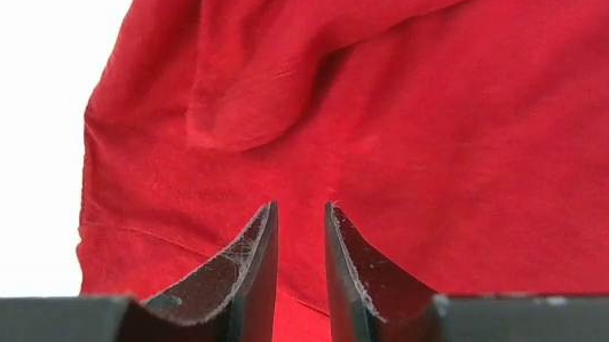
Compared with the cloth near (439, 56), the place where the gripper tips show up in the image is lower.
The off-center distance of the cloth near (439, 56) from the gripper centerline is 5.3 centimeters to the right.
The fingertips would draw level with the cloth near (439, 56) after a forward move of 5.6 centimeters.
